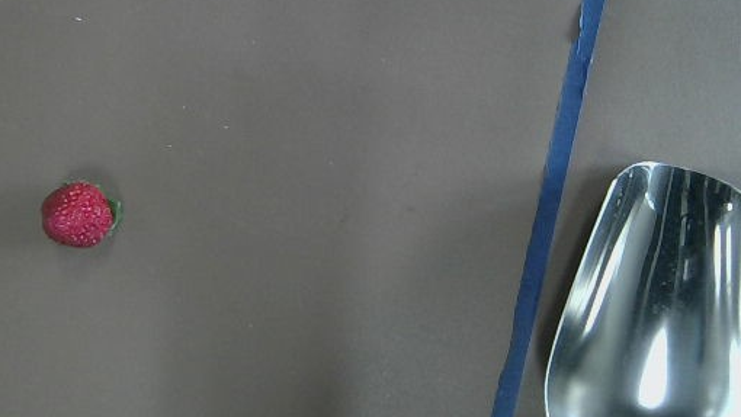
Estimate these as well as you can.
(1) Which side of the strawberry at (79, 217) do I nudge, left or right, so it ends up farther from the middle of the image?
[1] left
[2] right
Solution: [2]
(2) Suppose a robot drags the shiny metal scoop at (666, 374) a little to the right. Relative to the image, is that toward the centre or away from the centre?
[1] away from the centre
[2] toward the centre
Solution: [1]
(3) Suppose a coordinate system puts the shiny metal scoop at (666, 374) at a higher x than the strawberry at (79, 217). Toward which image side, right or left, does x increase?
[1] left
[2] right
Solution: [2]
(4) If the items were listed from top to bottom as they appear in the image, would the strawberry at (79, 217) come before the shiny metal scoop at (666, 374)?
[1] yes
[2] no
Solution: [1]
